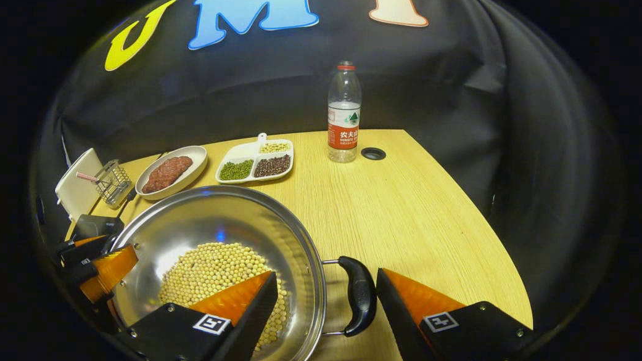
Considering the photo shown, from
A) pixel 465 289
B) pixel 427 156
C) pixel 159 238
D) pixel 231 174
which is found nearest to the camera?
pixel 465 289

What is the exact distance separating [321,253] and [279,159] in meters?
0.249

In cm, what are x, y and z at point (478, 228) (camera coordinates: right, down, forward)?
(25.7, 8.3, 23.9)

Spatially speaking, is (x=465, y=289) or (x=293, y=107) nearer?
(x=465, y=289)

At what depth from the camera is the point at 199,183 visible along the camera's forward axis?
374mm

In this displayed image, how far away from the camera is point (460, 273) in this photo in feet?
0.598

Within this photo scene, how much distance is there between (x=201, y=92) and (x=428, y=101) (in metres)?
0.658

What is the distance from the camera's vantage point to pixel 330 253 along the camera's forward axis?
23.4 cm

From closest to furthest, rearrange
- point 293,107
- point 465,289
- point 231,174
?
1. point 465,289
2. point 231,174
3. point 293,107

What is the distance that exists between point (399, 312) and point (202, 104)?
2.114 feet

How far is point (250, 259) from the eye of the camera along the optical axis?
212 millimetres

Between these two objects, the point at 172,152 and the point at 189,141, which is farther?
the point at 189,141

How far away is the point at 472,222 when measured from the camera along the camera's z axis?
25.1 centimetres

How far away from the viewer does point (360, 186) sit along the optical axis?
0.345 m

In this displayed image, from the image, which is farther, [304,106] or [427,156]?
[304,106]

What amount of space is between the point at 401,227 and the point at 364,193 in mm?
94

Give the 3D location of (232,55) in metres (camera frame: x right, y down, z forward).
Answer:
(-0.237, -0.385, 0.390)

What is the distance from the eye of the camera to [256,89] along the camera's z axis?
465 mm

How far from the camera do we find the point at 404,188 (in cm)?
33.6

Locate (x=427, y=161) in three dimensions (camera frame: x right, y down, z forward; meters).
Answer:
(0.248, -0.055, 0.413)

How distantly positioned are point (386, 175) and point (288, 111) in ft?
1.093

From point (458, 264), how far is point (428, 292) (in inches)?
6.33

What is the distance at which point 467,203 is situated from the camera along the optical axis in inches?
11.34
